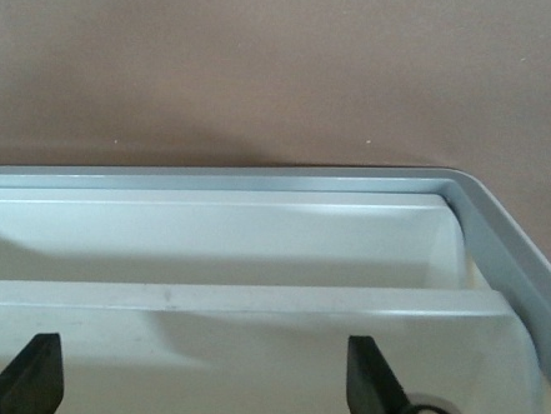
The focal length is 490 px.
depth order the spot at (93, 409) vs the spot at (175, 224) - farther: The spot at (175, 224).
closer to viewer the spot at (259, 160) vs the spot at (324, 340): The spot at (324, 340).
farther from viewpoint the spot at (501, 288) vs the spot at (436, 237): The spot at (436, 237).
the spot at (135, 408) observed depth: 19 centimeters.
the spot at (324, 340) to the spot at (501, 288) dist: 7 centimeters.
est. distance the spot at (436, 237) to the spot at (175, 224): 12 centimeters.
